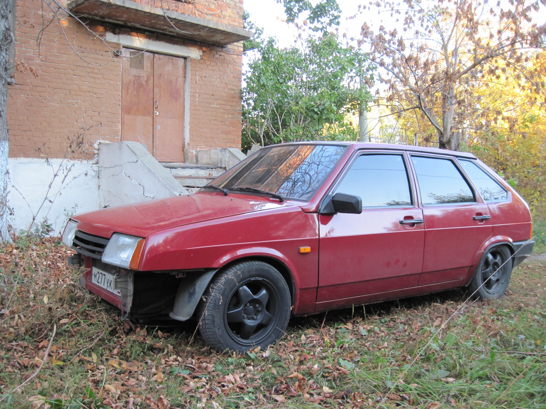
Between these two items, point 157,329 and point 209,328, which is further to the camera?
point 157,329

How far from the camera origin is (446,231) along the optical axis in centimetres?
439

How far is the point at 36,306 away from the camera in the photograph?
11.5ft

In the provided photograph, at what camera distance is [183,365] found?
120 inches

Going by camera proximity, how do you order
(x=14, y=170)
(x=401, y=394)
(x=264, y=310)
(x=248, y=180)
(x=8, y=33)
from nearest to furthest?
1. (x=401, y=394)
2. (x=264, y=310)
3. (x=248, y=180)
4. (x=8, y=33)
5. (x=14, y=170)

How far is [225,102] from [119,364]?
334 inches

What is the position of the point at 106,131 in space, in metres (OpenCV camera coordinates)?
(-3.33, -1.46, 9.08)

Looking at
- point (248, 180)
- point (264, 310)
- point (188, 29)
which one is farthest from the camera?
point (188, 29)

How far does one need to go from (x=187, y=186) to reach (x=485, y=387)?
6.67 meters

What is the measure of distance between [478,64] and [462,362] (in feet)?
30.0

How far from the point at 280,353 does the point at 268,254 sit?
0.73 meters

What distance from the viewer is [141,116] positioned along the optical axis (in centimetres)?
980

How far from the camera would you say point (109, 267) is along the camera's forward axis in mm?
3346

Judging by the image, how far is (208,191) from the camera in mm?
4266

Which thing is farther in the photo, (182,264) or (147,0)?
(147,0)

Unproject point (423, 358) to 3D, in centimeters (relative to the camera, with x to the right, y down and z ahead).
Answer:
(105, 108, 319)

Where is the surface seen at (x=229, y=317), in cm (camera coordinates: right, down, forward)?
(-30, 78, 315)

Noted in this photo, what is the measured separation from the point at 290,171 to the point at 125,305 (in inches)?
68.5

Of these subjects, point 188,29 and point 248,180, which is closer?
point 248,180

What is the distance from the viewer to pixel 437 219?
433 cm

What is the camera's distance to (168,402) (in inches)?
99.0

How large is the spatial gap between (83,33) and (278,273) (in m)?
7.55

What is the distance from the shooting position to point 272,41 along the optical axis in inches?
475
